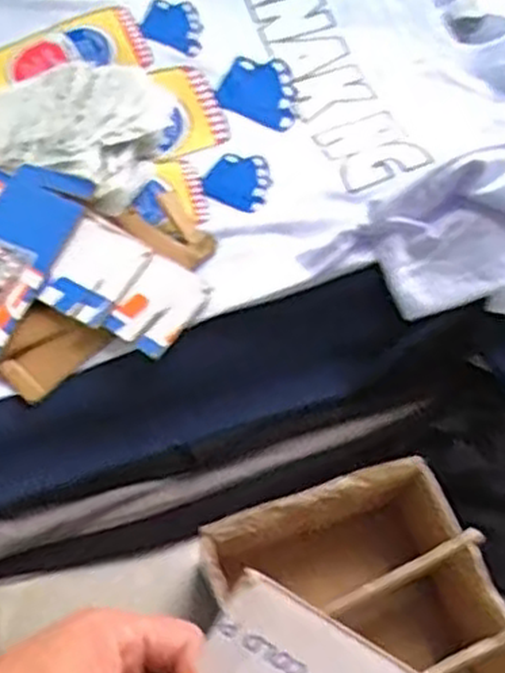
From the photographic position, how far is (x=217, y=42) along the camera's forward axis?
0.71 meters

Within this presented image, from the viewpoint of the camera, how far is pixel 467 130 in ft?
2.07

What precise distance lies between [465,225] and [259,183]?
16.1cm

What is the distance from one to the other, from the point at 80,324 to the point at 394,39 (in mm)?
395

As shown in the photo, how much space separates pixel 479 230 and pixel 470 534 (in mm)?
215

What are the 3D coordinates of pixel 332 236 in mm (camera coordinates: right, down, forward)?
(56, -71, 576)

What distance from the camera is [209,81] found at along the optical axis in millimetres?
698

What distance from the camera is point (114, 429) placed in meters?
0.55

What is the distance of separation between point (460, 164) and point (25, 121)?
34.5 cm

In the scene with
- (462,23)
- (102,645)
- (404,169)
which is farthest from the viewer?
(462,23)

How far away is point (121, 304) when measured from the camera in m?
0.56

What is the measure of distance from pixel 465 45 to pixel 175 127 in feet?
0.87

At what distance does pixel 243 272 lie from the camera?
22.49 inches

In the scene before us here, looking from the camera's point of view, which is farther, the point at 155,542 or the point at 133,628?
the point at 155,542

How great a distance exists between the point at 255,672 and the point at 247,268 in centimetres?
32.3

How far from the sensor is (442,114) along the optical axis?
25.64 inches

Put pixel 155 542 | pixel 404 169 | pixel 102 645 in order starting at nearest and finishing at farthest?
pixel 102 645 < pixel 155 542 < pixel 404 169

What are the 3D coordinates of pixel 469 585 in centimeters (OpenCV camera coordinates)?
(12.8, 14.9, 47.7)

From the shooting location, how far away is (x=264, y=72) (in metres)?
0.71

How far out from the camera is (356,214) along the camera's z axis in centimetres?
57.7

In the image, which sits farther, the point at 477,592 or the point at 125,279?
the point at 125,279

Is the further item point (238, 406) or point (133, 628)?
point (238, 406)

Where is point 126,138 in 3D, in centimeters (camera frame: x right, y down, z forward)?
(-10.0, -15.5, 62.1)
